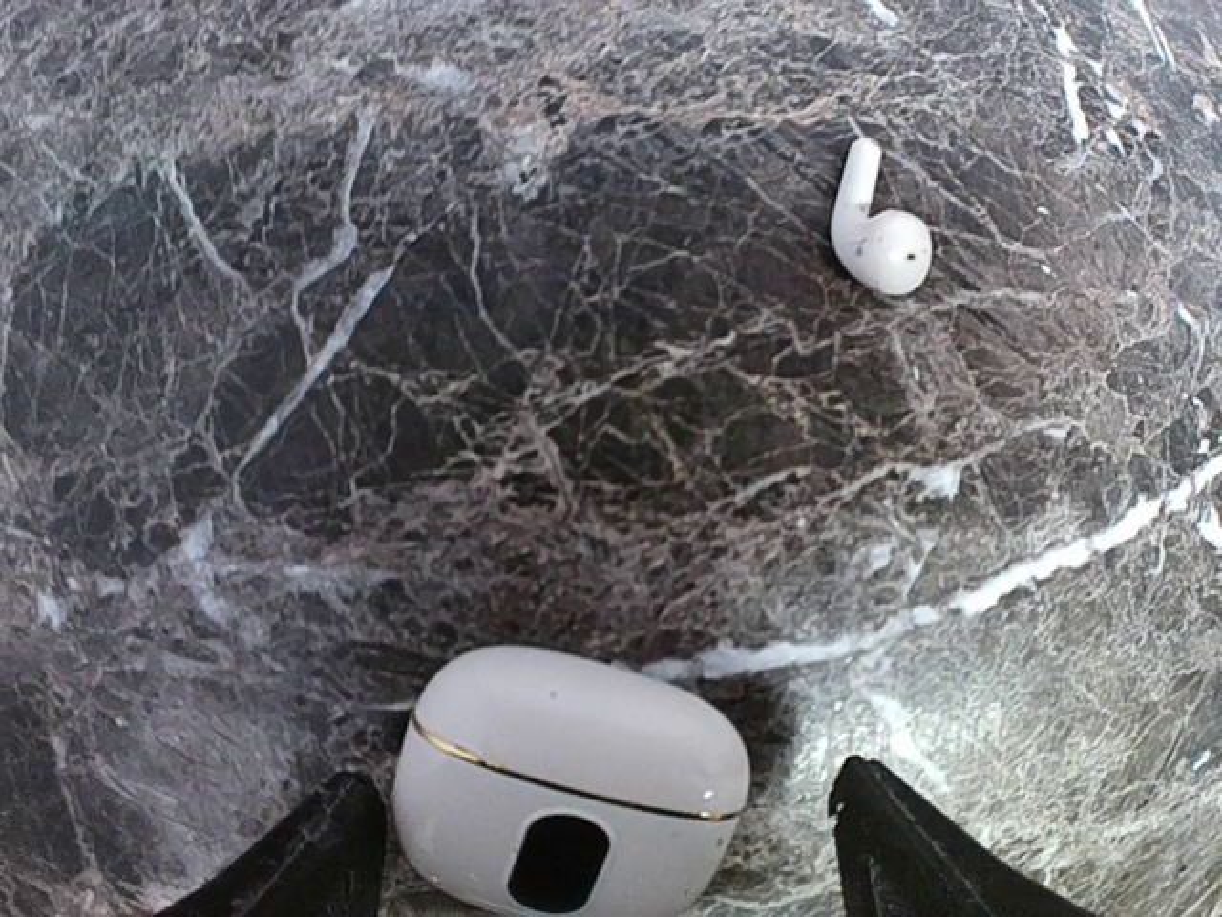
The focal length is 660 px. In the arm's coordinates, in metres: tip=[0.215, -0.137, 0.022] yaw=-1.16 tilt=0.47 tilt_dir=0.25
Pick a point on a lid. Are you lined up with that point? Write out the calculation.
Lid: at (575, 725)
Going straight down, the gripper lands at: (611, 808)
Offset right in the image ≈ -0.005 m
Offset up in the image ≈ 0.018 m
Image right, in the arm's axes = (cos(yaw), sin(yaw)) = (cos(-1.16), sin(-1.16)) = (0.399, -0.917)
Image up, in the arm's axes = (-sin(yaw), cos(yaw)) = (0.917, 0.399)
Move = offset right * image right + offset up * image up = -0.005 * (0.399, -0.917) + 0.018 * (0.917, 0.399) = (0.015, 0.012) m
Target = tip + move = (0.215, -0.137) + (0.015, 0.012) = (0.230, -0.125) m
Length of the move = sqrt(0.015^2 + 0.012^2) = 0.019 m
Lined up (within 0.02 m)? 0.019 < 0.02, so yes
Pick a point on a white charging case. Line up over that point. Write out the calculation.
White charging case: at (566, 784)
Going straight down, the gripper lands at: (611, 808)
Offset right in the image ≈ -0.008 m
Offset up in the image ≈ 0.010 m
Image right, in the arm's axes = (cos(yaw), sin(yaw)) = (cos(-1.16), sin(-1.16)) = (0.399, -0.917)
Image up, in the arm's axes = (-sin(yaw), cos(yaw)) = (0.917, 0.399)
Move = offset right * image right + offset up * image up = -0.008 * (0.399, -0.917) + 0.010 * (0.917, 0.399) = (0.006, 0.011) m
Target = tip + move = (0.215, -0.137) + (0.006, 0.011) = (0.221, -0.126) m
Length of the move = sqrt(0.006^2 + 0.011^2) = 0.013 m
Lined up before moving (within 0.02 m)? 0.013 < 0.02, so yes
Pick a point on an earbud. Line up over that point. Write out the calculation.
Earbud: at (884, 249)
Going straight down, the gripper lands at: (611, 808)
Offset right in the image ≈ 0.046 m
Offset up in the image ≈ 0.089 m
Image right, in the arm's axes = (cos(yaw), sin(yaw)) = (cos(-1.16), sin(-1.16)) = (0.399, -0.917)
Image up, in the arm's axes = (-sin(yaw), cos(yaw)) = (0.917, 0.399)
Move = offset right * image right + offset up * image up = 0.046 * (0.399, -0.917) + 0.089 * (0.917, 0.399) = (0.100, -0.007) m
Target = tip + move = (0.215, -0.137) + (0.100, -0.007) = (0.315, -0.144) m
Length of the move = sqrt(0.100^2 + (-0.007)^2) = 0.100 m
Lined up before moving (within 0.02 m)? 0.100 >= 0.02, so no
